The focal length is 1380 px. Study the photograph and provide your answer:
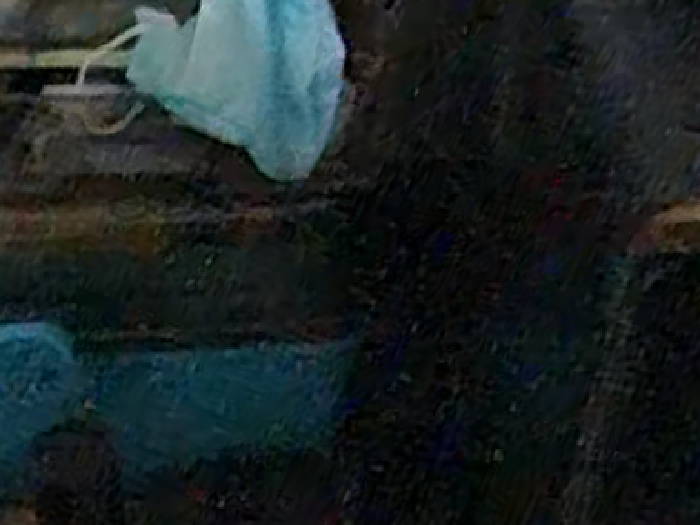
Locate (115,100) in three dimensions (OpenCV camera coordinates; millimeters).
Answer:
(-97, -67, 574)

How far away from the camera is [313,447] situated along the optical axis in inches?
25.74

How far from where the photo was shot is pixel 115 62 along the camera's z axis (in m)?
0.57

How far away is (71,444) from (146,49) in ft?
0.67

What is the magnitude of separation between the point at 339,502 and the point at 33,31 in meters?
0.26

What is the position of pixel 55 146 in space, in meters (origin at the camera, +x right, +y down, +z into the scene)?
(-0.127, -0.050, 0.593)

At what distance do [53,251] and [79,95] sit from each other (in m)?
0.08

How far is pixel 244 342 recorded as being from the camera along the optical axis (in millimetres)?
645

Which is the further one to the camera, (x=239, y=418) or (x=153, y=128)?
(x=239, y=418)

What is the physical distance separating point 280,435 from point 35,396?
0.393ft

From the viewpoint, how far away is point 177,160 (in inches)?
23.36

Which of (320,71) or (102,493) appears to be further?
(102,493)

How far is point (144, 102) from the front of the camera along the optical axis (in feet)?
1.86

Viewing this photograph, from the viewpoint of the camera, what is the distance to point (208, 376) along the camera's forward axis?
2.136ft

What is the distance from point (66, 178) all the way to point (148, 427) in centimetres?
13.1

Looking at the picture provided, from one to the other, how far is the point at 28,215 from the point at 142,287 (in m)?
0.06

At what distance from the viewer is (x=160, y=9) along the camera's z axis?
551mm

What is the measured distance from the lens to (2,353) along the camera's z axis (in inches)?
25.52

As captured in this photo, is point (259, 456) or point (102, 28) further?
point (259, 456)

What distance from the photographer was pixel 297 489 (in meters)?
0.66

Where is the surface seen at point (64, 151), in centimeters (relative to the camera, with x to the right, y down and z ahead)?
(-12.3, -4.8, 59.4)
